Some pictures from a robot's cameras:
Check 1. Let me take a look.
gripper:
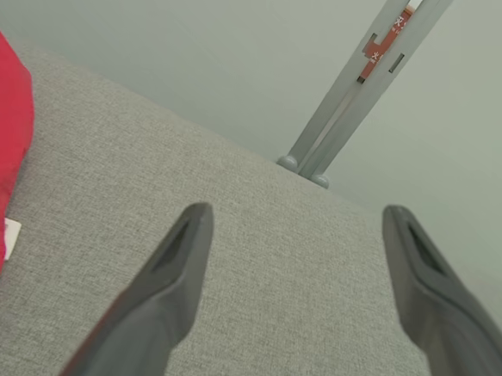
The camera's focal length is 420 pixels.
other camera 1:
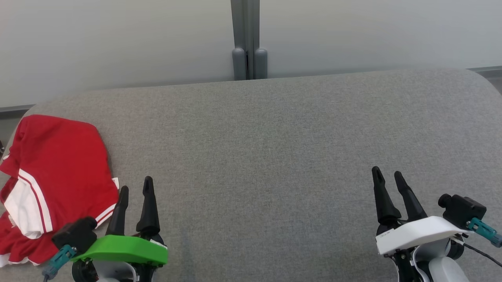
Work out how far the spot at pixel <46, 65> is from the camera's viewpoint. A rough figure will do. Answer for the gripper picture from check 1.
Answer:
The camera is separated from the spot at pixel <46, 65> by 40 cm.
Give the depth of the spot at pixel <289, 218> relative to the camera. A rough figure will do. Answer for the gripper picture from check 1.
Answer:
The camera depth at the spot at pixel <289, 218> is 38 cm.
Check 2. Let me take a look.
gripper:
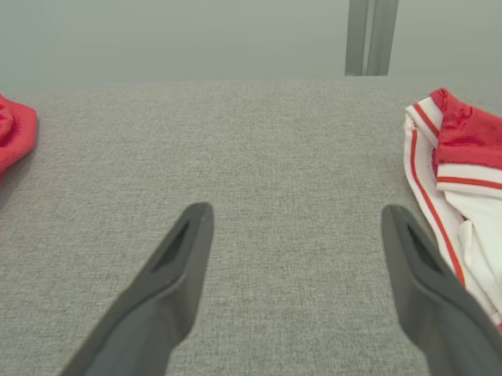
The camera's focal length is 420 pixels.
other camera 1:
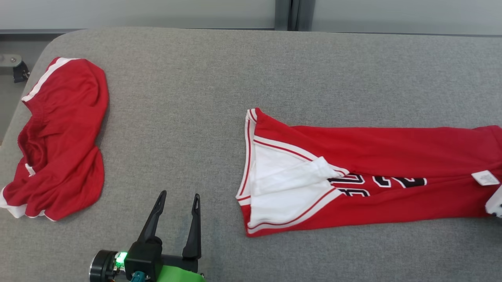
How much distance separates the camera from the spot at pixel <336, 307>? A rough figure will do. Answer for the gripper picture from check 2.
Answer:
The distance between the lens and the spot at pixel <336, 307> is 20 cm.
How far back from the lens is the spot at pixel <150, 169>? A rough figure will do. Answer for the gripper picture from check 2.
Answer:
The spot at pixel <150, 169> is at a depth of 30 cm.
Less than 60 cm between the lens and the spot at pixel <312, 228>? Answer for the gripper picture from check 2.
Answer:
yep
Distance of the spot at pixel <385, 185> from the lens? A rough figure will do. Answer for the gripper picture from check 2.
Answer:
The estimated depth of the spot at pixel <385, 185> from the camera is 27 cm.
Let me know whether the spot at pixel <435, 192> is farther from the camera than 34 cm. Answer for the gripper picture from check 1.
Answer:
yep
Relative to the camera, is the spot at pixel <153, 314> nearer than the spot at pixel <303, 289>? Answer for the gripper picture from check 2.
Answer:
yep
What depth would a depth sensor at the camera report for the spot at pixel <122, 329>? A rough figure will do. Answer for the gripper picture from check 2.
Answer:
The spot at pixel <122, 329> is at a depth of 7 cm.
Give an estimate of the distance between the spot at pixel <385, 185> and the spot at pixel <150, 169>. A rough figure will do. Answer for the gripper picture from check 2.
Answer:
Going straight from the spot at pixel <385, 185> to the spot at pixel <150, 169> covers 16 cm.
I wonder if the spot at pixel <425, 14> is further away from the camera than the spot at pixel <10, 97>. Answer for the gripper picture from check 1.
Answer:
yep
